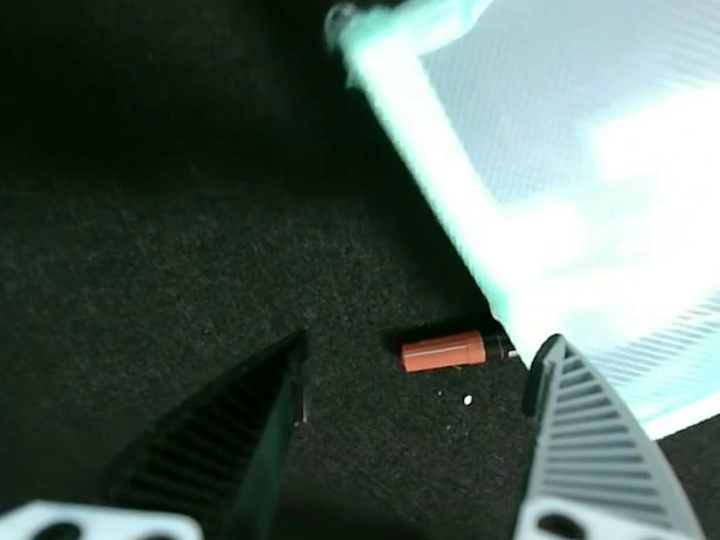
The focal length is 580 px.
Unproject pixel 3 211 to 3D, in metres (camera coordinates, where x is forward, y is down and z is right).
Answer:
(0.175, -0.018, -0.108)

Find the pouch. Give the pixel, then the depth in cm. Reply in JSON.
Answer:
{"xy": [594, 149], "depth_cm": 16.0}

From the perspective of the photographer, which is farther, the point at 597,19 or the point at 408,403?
the point at 408,403

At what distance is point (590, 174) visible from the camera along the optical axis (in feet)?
0.534

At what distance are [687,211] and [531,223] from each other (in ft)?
0.144

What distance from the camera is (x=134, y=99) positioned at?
0.161 metres

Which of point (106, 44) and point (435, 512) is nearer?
point (106, 44)

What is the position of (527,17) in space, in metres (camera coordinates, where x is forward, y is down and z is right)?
(0.147, -0.065, 0.043)

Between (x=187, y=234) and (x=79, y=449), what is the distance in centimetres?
9.9

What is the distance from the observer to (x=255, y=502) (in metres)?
0.097

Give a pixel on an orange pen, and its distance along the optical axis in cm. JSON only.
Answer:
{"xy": [443, 352], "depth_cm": 18.4}

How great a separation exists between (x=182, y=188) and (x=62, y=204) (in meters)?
0.037

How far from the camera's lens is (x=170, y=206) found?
0.571 feet

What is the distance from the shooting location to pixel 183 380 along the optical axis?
201 millimetres

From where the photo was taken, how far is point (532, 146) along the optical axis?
0.526 ft

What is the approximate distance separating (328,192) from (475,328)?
2.61 inches

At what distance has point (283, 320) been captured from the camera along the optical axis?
0.190 meters

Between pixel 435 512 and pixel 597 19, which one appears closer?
pixel 597 19

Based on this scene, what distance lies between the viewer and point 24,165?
169 mm
